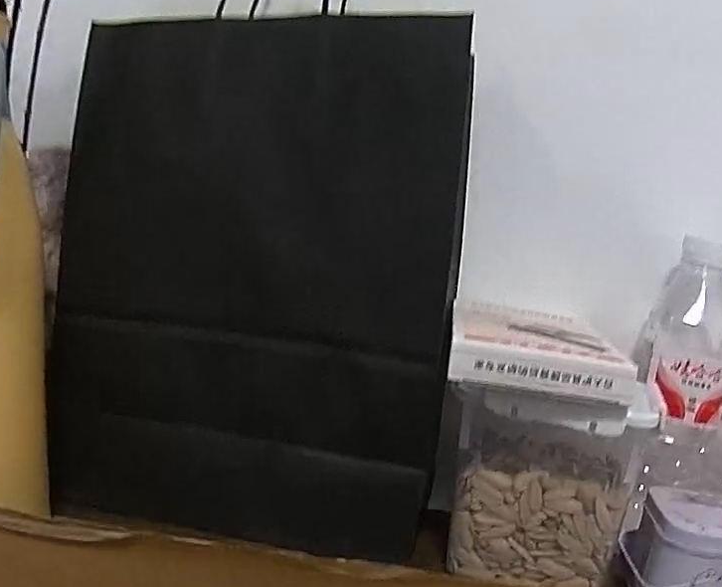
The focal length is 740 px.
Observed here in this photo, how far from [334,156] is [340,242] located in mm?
50

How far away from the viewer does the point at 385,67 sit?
41.0cm

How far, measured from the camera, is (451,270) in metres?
0.41

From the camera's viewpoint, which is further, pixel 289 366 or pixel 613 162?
pixel 613 162

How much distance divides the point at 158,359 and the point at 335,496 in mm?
141

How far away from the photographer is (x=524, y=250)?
0.52 m

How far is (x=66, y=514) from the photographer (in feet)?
1.53

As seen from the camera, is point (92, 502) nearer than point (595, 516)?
No

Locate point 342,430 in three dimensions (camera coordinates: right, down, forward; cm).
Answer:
(-1.1, 8.0, 43.0)

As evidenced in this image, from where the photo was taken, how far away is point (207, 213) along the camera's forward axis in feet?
1.47

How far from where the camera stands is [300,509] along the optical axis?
0.43m

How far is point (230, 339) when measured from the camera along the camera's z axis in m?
0.44

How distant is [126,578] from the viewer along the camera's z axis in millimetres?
283

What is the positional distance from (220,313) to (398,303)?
110 millimetres

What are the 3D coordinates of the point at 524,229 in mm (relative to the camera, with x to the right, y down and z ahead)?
(115, -48, 518)

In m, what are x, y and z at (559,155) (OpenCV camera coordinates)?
(0.139, -0.102, 0.509)

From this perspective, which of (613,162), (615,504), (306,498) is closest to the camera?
(615,504)

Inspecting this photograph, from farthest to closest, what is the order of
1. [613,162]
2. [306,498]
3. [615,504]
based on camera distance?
[613,162], [306,498], [615,504]

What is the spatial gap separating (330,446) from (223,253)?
133 millimetres

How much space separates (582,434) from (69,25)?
19.73 inches

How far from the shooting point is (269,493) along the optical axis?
438 millimetres

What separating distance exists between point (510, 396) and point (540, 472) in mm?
51

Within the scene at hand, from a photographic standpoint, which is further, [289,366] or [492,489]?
[289,366]
